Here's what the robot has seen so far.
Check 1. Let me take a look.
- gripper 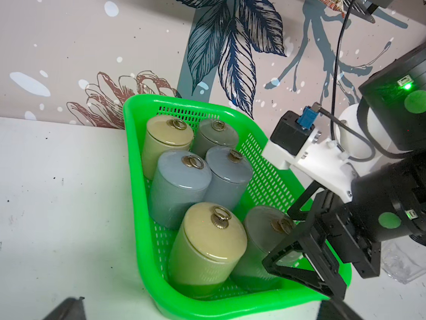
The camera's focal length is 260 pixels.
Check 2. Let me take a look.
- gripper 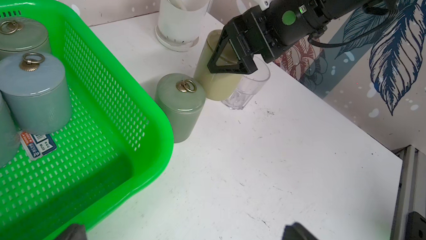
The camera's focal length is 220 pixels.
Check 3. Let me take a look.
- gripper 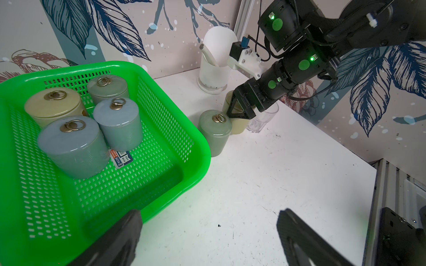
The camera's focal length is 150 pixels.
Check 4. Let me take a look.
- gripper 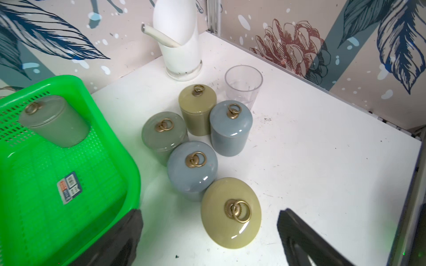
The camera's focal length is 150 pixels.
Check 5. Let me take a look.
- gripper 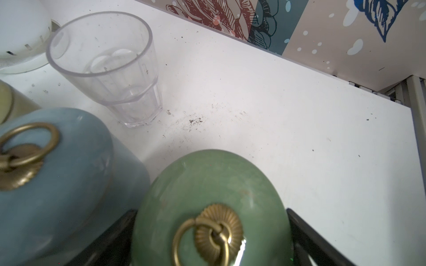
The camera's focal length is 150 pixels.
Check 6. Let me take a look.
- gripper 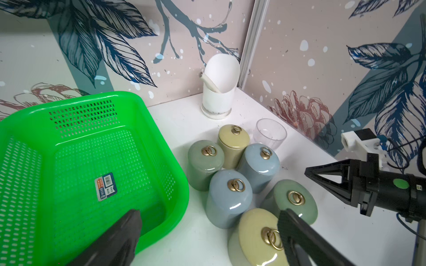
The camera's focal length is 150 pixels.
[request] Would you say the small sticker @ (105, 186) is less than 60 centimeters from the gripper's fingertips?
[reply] yes
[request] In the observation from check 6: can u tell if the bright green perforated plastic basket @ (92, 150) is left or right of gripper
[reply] left
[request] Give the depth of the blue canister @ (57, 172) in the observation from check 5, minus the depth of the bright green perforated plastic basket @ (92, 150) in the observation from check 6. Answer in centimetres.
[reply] -30.9 centimeters
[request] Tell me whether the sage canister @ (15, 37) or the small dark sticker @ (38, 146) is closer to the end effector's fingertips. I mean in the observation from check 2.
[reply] the small dark sticker
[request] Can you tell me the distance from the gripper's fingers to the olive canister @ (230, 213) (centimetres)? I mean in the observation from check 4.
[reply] 10.4 centimeters
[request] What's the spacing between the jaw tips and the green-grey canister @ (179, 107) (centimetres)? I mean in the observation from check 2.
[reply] 22.5 centimeters
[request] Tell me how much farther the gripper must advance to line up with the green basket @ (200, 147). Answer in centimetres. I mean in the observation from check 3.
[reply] 17.3 centimeters
